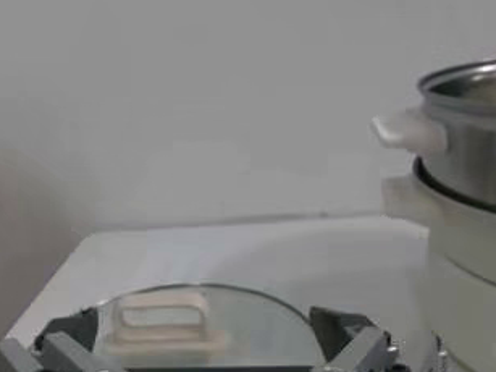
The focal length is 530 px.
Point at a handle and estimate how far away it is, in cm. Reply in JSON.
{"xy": [404, 130], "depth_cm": 39.4}
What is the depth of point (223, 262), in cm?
66.7
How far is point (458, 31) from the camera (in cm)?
66.0
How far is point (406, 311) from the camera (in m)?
0.517
